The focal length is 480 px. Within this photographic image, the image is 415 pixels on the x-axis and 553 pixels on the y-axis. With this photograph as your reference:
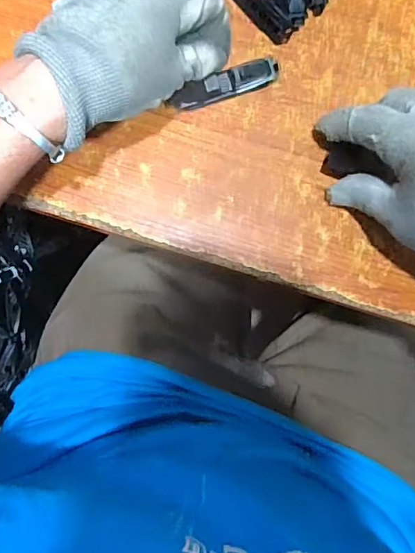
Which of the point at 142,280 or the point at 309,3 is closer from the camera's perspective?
the point at 309,3

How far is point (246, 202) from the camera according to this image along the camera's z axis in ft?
1.080

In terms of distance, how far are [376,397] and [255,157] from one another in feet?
0.853

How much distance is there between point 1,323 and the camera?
0.657 meters

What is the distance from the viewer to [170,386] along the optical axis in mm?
403

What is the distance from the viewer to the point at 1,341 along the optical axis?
0.659 metres

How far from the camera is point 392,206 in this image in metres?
0.283

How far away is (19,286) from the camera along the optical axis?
0.672 meters

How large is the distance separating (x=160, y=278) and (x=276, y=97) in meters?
0.178

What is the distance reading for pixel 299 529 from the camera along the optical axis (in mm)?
304

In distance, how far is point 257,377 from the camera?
0.440 m

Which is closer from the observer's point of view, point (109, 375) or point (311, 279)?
point (311, 279)

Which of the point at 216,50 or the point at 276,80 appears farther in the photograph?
the point at 276,80

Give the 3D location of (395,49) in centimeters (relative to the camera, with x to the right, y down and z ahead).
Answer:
(13.6, -16.6, 34.1)

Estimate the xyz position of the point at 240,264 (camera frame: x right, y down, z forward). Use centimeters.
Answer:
(2.2, -0.9, 32.6)

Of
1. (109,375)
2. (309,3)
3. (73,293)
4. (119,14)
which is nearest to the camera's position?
(119,14)

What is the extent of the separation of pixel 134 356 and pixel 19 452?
0.369 feet

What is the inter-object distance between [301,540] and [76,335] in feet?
0.799

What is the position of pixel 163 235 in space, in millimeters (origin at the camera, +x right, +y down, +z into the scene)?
(-31, -29, 324)

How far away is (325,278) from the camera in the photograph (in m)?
0.330

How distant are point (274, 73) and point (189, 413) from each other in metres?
0.267

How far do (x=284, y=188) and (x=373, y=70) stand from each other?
0.110 metres

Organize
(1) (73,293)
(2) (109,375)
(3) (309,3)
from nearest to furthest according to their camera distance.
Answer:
1. (3) (309,3)
2. (2) (109,375)
3. (1) (73,293)
